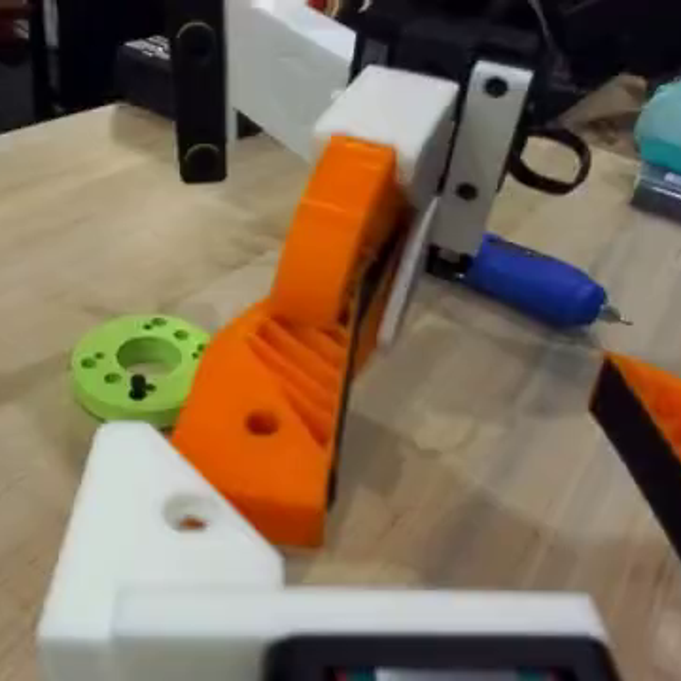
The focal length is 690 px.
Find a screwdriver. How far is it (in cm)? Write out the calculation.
Location: (543, 286)
Endpoints: (538, 318), (563, 263)
Apparent span = sqrt((563 - 538)**2 + (318 - 263)**2) = 60 px
Physical span ~ 4.5 cm
Distance from the camera = focal length * physical span / apparent span = 690 * 4.5 / 60 = 51.8 cm
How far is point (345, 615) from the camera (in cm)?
8.6
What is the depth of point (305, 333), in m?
0.166
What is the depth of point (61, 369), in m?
0.420
